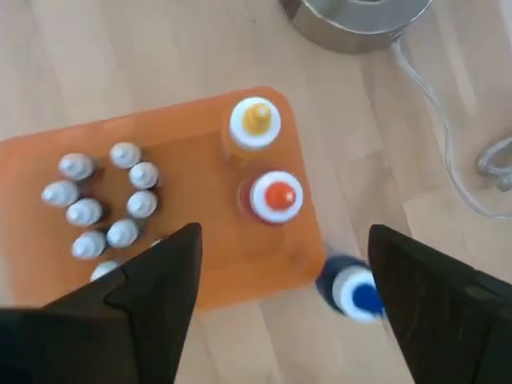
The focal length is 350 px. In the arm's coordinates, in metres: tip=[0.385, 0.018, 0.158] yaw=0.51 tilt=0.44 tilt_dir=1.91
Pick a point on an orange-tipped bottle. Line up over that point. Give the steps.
Orange-tipped bottle: pixel (276, 197)
Where the gripper would land: (249, 231)
Offset right in the picture ≈ 0.006 m
Offset up in the picture ≈ 0.021 m
Picture right, in the arm's axes = (cos(yaw), sin(yaw)) = (cos(0.51), sin(0.51)) = (0.873, 0.488)
Picture up, in the arm's axes = (-sin(yaw), cos(yaw)) = (-0.488, 0.873)
Move = offset right × picture right + offset up × picture up = 0.006 × (0.873, 0.488) + 0.021 × (-0.488, 0.873) = (-0.005, 0.021) m
Goal = tip + move = (0.385, 0.018) + (-0.005, 0.021) = (0.380, 0.039) m
Length of the move = √((-0.005)² + 0.021²) = 0.022 m
Lined up before moving (within 0.02 m)? 0.022 ≥ 0.02, so no
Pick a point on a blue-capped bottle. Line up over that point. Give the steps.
Blue-capped bottle: pixel (352, 290)
Where the gripper would land: (249, 231)
Offset right in the picture ≈ 0.050 m
Offset up in the picture ≈ -0.029 m
Picture right, in the arm's axes = (cos(yaw), sin(yaw)) = (cos(0.51), sin(0.51)) = (0.873, 0.488)
Picture up, in the arm's axes = (-sin(yaw), cos(yaw)) = (-0.488, 0.873)
Move = offset right × picture right + offset up × picture up = 0.050 × (0.873, 0.488) + (-0.029) × (-0.488, 0.873) = (0.058, -0.001) m
Goal = tip + move = (0.385, 0.018) + (0.058, -0.001) = (0.443, 0.017) m
Length of the move = √(0.058² + (-0.001)²) = 0.058 m
Lined up before moving (within 0.02 m)? 0.058 ≥ 0.02, so no
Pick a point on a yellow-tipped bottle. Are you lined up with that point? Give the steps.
Yellow-tipped bottle: pixel (254, 121)
Where the gripper would land: (249, 231)
Offset right in the picture ≈ -0.005 m
Offset up in the picture ≈ 0.060 m
Picture right, in the arm's axes = (cos(yaw), sin(yaw)) = (cos(0.51), sin(0.51)) = (0.873, 0.488)
Picture up, in the arm's axes = (-sin(yaw), cos(yaw)) = (-0.488, 0.873)
Move = offset right × picture right + offset up × picture up = -0.005 × (0.873, 0.488) + 0.060 × (-0.488, 0.873) = (-0.034, 0.050) m
Goal = tip + move = (0.385, 0.018) + (-0.034, 0.050) = (0.351, 0.068) m
Length of the move = √((-0.034)² + 0.050²) = 0.060 m
Lined up (within 0.02 m)? 0.060 ≥ 0.02, so no
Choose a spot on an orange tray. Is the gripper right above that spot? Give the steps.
Orange tray: pixel (169, 223)
Where the gripper would land: (249, 231)
Offset right in the picture ≈ -0.064 m
Offset up in the picture ≈ 0.007 m
Picture right, in the arm's axes = (cos(yaw), sin(yaw)) = (cos(0.51), sin(0.51)) = (0.873, 0.488)
Picture up, in the arm's axes = (-sin(yaw), cos(yaw)) = (-0.488, 0.873)
Move = offset right × picture right + offset up × picture up = -0.064 × (0.873, 0.488) + 0.007 × (-0.488, 0.873) = (-0.059, -0.025) m
Goal = tip + move = (0.385, 0.018) + (-0.059, -0.025) = (0.326, -0.007) m
Length of the move = √((-0.059)² + (-0.025)²) = 0.064 m
Lined up (within 0.02 m)? 0.064 ≥ 0.02, so no
